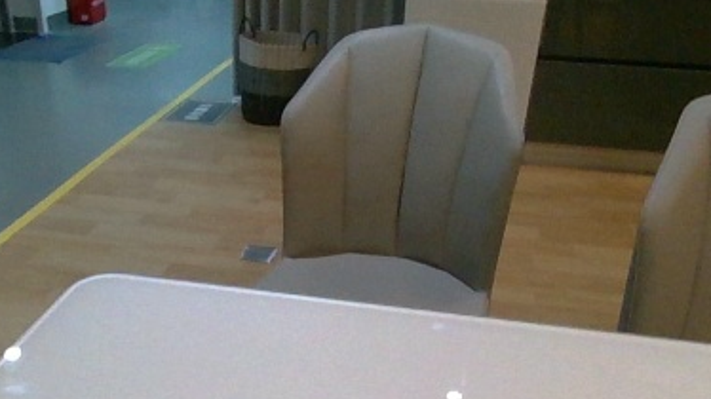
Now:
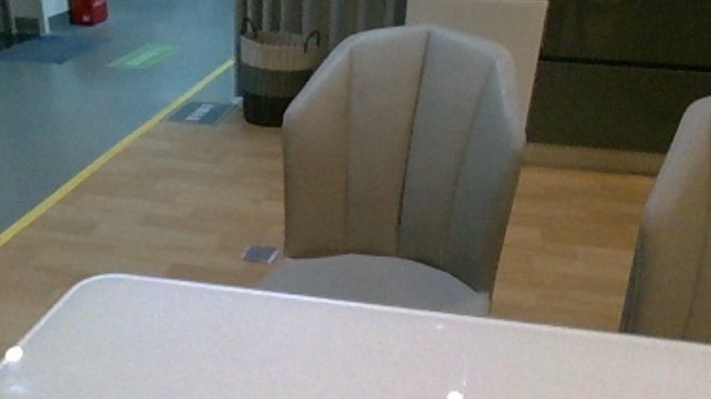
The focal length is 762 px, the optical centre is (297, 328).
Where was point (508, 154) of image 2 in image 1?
[506, 153]
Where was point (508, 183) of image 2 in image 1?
[507, 182]
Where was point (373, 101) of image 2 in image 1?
[371, 100]
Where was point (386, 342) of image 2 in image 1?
[383, 342]
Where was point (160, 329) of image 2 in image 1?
[157, 329]
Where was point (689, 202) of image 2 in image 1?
[686, 201]
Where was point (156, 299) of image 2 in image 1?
[153, 299]
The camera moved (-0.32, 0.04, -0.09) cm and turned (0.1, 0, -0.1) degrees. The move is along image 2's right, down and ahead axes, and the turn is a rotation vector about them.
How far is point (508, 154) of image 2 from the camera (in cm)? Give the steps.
Match in image 1: (506, 153)
Lens distortion: small
Without the rotation = (506, 153) rotated by (-0.1, 0, 0.1) degrees = (506, 155)
Shift in x = 506 - 508 = -2 px, too small to triangulate
Depth by eye ~ 122.6 cm
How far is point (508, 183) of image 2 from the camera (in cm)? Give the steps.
Match in image 1: (507, 182)
Lens distortion: small
Without the rotation = (507, 182) rotated by (-0.1, 0, 0.1) degrees = (507, 184)
Shift in x = 507 - 508 = -1 px, too small to triangulate
Depth by eye ~ 125.4 cm
